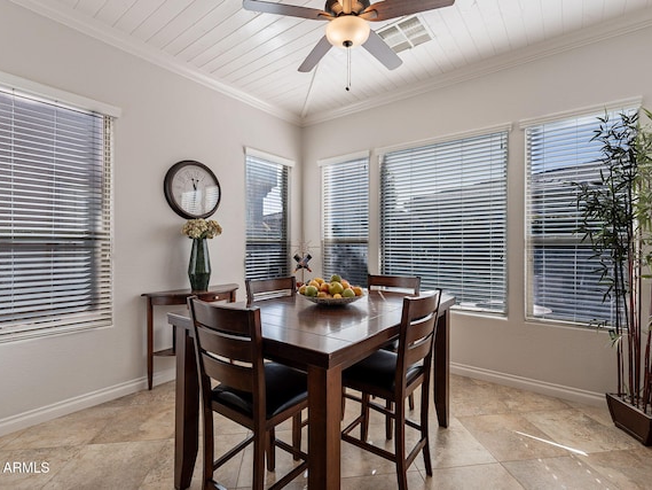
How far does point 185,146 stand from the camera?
3.33 m

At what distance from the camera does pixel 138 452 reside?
210 cm

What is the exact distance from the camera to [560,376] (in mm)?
2772

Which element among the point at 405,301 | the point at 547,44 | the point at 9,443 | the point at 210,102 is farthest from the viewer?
the point at 210,102

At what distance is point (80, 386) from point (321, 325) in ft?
7.15

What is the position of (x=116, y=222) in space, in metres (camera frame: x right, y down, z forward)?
(-1.68, -0.18, 2.87)

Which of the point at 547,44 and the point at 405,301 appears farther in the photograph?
the point at 547,44

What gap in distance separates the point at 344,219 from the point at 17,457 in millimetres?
3319

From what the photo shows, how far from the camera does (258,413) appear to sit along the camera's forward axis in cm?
139

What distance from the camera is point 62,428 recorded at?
239 centimetres

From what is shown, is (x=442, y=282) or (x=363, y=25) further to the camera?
(x=442, y=282)

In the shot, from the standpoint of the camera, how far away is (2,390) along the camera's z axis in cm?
232

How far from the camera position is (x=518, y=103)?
2.99m

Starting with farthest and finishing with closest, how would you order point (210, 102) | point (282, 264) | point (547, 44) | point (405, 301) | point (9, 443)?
point (282, 264), point (210, 102), point (547, 44), point (9, 443), point (405, 301)

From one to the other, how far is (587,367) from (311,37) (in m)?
3.36

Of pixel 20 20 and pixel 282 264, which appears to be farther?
pixel 282 264

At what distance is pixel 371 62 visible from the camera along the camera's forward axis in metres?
3.18

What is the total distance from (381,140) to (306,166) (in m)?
1.12

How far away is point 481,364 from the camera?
3183 millimetres

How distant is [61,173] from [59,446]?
1.82m

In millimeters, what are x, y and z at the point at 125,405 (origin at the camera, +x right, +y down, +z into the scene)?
(-1527, 1223, 2723)

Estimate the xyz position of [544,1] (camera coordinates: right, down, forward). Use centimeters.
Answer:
(149, -165, 237)

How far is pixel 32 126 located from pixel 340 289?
2406 mm
